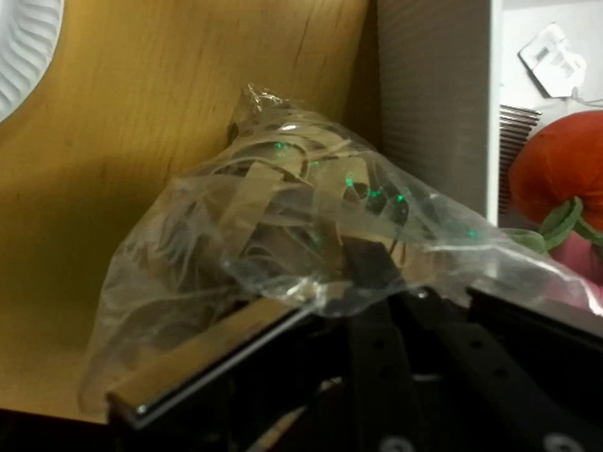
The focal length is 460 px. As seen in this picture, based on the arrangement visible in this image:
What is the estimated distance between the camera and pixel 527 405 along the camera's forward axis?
3.07 inches

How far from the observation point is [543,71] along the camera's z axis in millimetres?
344

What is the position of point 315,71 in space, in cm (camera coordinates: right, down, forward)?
(1.0, -10.8, 32.2)

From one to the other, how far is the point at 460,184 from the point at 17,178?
280mm

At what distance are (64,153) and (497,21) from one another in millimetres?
270

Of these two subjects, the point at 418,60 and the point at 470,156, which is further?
the point at 418,60

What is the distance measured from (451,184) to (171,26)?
0.678 feet

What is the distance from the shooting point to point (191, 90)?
12.22 inches

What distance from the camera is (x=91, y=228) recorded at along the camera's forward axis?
0.322 meters

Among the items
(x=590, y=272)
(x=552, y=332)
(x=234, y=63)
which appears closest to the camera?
(x=552, y=332)

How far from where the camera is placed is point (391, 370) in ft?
0.288

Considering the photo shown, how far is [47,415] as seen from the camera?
1.174 ft

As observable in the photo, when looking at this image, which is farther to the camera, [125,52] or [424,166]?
[125,52]

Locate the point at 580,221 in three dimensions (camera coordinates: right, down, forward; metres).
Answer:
(0.177, -0.003, 0.299)

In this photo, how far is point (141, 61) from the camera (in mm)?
301

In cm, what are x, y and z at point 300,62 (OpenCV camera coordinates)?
(-0.1, -11.3, 31.9)

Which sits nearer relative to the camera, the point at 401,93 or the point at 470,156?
the point at 470,156

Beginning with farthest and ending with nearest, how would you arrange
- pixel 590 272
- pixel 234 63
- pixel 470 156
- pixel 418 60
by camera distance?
1. pixel 590 272
2. pixel 234 63
3. pixel 418 60
4. pixel 470 156

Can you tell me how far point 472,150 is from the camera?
0.200 m

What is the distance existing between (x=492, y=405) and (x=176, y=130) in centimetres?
28.1

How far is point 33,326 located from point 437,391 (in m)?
0.332

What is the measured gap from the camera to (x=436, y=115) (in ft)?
0.760

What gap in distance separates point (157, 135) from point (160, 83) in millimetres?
34
